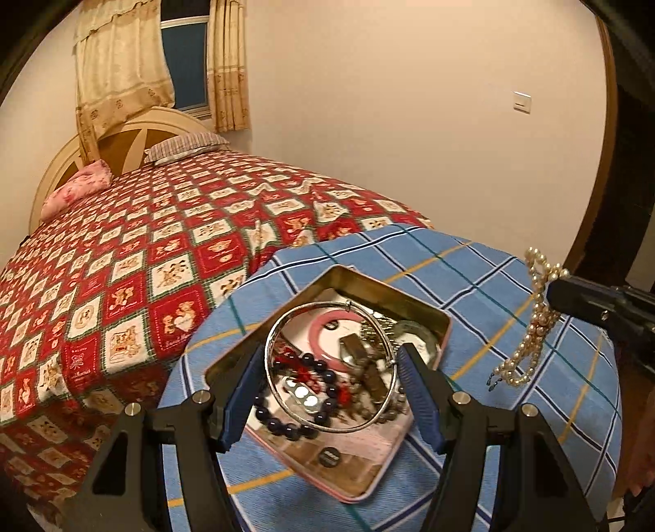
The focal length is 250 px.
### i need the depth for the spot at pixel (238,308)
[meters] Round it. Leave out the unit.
0.28

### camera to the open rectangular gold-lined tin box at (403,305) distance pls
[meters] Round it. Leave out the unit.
0.26

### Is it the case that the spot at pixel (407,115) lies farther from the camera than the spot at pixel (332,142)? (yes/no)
no

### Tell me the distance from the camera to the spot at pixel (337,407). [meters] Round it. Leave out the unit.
0.20

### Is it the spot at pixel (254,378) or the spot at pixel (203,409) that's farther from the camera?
spot at pixel (254,378)

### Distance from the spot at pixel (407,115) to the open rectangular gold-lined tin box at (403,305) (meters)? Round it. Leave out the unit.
1.40

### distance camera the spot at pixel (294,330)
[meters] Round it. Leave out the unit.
0.26

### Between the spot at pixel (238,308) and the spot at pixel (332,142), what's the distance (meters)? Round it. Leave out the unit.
1.83

